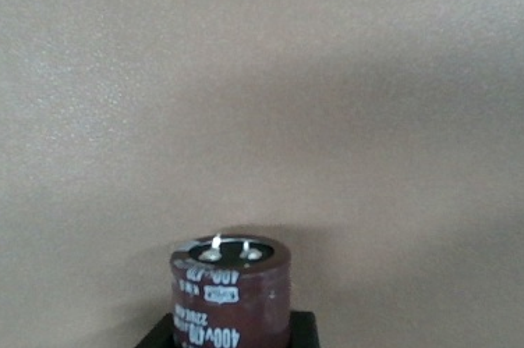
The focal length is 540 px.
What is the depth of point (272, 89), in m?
0.158
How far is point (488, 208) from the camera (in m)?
0.163
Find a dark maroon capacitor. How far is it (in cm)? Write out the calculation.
Position in the image: (230, 277)
Opposite edges: (174, 340), (289, 340)
Apparent span = 289 - 174 = 115 px
True span ≈ 2.7 cm
Distance from the camera = focal length * true span / apparent span = 540 * 2.7 / 115 = 12.7 cm
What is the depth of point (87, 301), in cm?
16.5
